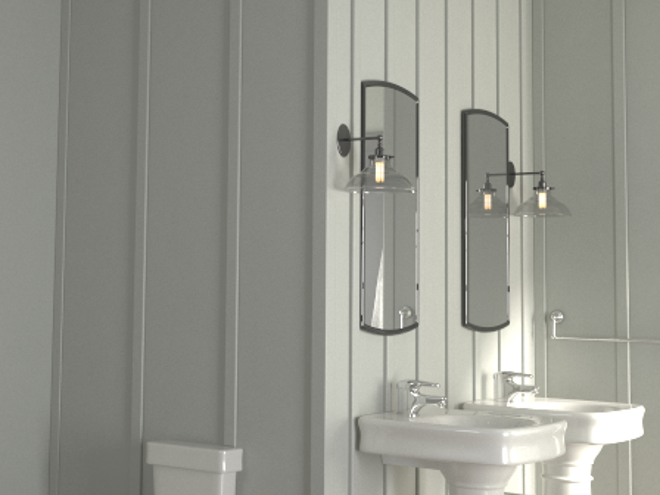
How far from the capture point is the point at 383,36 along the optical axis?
4625mm

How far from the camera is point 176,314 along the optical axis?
179 inches

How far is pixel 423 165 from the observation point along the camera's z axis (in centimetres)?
485

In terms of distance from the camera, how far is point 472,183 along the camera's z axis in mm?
5203

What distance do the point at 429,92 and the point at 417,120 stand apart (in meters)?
0.19

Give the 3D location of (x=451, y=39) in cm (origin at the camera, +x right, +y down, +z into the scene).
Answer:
(46, -80, 508)

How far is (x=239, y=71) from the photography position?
175 inches

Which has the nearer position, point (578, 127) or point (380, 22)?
point (380, 22)

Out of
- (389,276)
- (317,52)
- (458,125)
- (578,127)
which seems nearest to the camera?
(317,52)

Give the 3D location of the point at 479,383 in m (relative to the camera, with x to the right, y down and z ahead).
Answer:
(0.57, 0.52, 5.24)

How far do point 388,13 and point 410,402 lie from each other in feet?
4.44

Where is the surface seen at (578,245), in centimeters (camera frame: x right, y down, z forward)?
(103, -2, 570)

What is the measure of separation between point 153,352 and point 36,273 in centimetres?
56

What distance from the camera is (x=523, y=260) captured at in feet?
18.5

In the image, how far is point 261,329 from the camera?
4377mm

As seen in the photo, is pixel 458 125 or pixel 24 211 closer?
pixel 24 211

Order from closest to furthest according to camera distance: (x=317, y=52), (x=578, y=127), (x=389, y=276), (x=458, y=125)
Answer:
(x=317, y=52), (x=389, y=276), (x=458, y=125), (x=578, y=127)

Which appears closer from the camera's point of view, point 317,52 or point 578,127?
point 317,52

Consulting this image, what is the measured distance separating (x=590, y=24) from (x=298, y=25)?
5.97 feet

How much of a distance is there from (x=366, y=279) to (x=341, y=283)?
0.45ft

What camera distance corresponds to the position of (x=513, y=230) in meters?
5.59

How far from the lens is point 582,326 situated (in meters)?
5.68

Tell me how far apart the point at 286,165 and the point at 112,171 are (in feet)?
2.46
